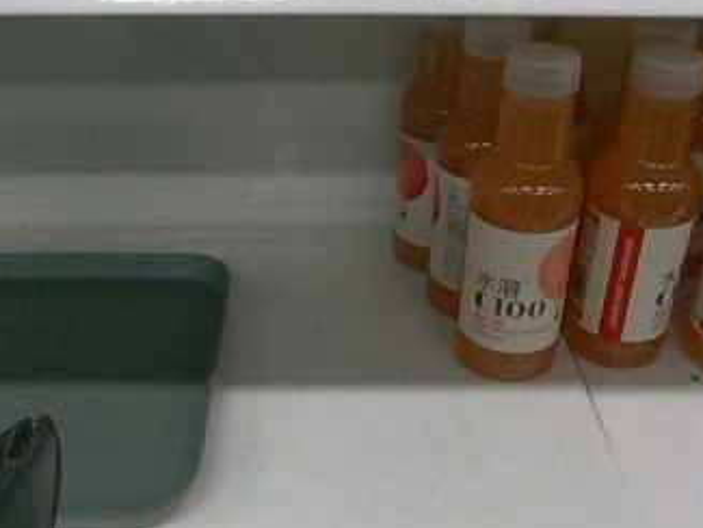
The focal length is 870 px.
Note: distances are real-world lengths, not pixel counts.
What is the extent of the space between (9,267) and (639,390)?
1.422 ft

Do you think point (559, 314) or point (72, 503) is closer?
point (72, 503)

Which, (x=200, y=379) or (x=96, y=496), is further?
(x=200, y=379)

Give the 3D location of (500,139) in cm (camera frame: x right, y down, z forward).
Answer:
(8.2, -6.9, 47.9)

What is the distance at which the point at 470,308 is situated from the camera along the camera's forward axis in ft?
1.696

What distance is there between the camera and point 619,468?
47.0cm

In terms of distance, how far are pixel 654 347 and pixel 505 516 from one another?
17.1 centimetres

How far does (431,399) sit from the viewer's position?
1.674 feet

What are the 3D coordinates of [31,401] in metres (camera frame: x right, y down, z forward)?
(-0.183, 0.078, 0.492)

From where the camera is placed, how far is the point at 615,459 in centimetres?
47.5

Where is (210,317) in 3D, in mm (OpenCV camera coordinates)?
(-92, 34, 567)

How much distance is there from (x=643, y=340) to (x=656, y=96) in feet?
0.493

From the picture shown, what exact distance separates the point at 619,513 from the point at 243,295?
28.2cm

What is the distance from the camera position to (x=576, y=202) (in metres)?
0.485

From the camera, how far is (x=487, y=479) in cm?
45.8

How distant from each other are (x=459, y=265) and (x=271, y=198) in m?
0.181

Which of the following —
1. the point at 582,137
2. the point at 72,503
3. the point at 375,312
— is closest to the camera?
the point at 72,503

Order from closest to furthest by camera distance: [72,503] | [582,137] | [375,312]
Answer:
[72,503] → [582,137] → [375,312]

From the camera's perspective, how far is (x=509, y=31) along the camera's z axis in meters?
0.497

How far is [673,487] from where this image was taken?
0.460 m

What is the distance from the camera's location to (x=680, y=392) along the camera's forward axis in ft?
1.726

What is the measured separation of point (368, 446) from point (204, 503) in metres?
0.095

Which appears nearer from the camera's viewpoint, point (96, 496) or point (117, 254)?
point (96, 496)
